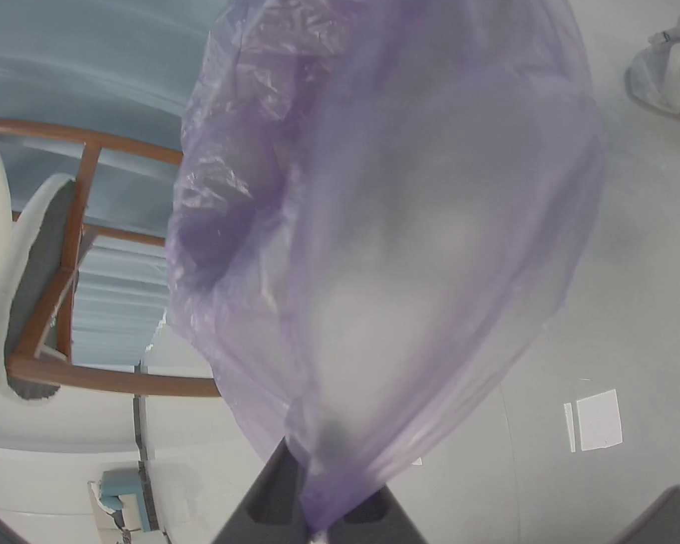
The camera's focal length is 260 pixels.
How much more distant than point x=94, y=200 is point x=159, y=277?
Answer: 0.418 m
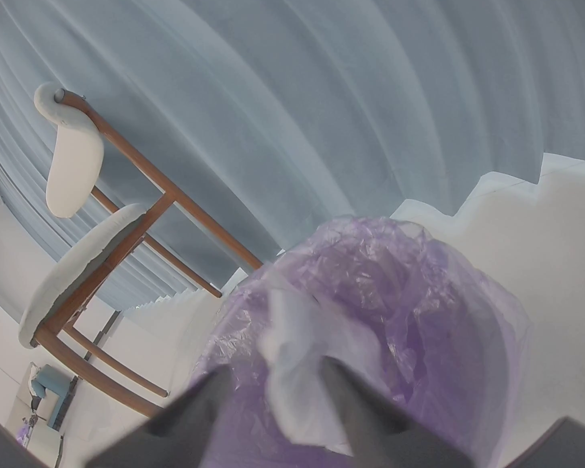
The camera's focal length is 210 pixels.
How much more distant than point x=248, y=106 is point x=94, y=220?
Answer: 0.367 m
